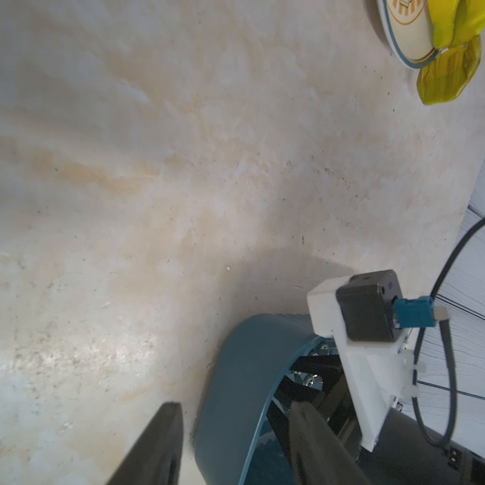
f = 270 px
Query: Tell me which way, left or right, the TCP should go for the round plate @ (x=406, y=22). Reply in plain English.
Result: Aligning the TCP with the round plate requires a shift to the right.
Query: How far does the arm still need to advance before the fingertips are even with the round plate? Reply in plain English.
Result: To be level with the round plate, the gripper must still advance 10 inches.
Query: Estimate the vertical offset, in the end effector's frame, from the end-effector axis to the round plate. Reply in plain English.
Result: For the arm to point straight at the round plate, its up/down shift in the gripper's own frame is 6 inches up.
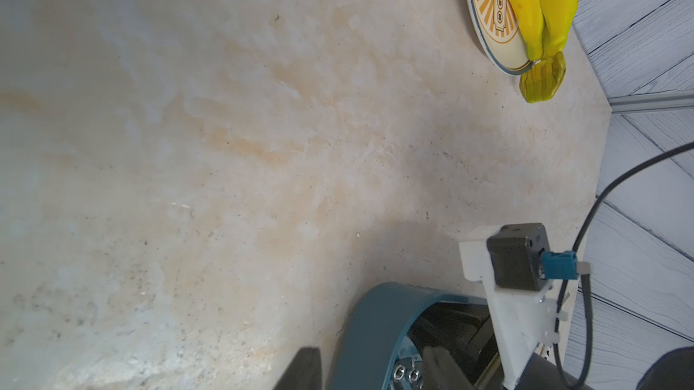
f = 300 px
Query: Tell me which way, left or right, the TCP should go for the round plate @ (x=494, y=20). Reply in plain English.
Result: Aligning the TCP with the round plate requires a shift to the right.
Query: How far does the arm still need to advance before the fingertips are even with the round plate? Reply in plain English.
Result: To be level with the round plate, the gripper must still advance 13 inches.
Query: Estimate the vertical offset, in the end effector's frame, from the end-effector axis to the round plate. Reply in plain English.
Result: For the arm to point straight at the round plate, its up/down shift in the gripper's own frame is 3 inches up.
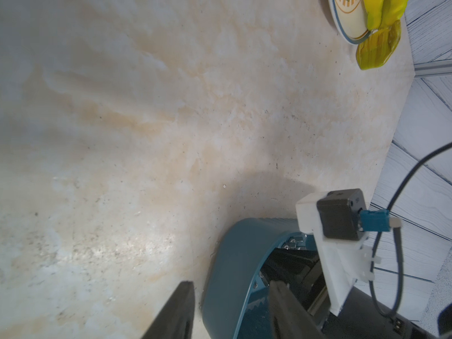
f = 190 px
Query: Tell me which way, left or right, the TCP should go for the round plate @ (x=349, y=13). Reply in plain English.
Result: Aligning the TCP with the round plate requires a shift to the right.
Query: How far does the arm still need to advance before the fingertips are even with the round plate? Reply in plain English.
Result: To be level with the round plate, the gripper must still advance 10 inches.
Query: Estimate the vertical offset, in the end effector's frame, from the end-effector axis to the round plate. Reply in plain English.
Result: For the arm to point straight at the round plate, its up/down shift in the gripper's own frame is 6 inches up.
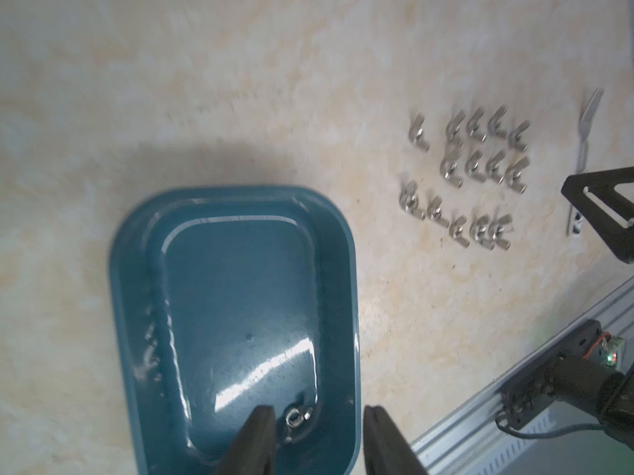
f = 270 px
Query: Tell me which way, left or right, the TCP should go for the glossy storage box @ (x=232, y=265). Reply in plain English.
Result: Aligning the TCP with the glossy storage box requires a shift to the left.
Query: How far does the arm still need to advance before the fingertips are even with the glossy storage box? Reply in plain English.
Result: To be level with the glossy storage box, the gripper must still advance 6 inches.
